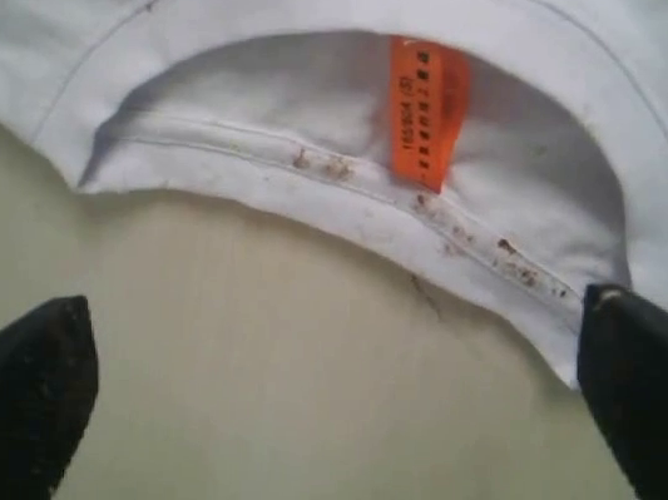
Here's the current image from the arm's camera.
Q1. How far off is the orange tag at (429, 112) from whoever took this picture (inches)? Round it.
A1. 6in.

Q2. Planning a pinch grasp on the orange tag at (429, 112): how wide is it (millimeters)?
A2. 21mm.

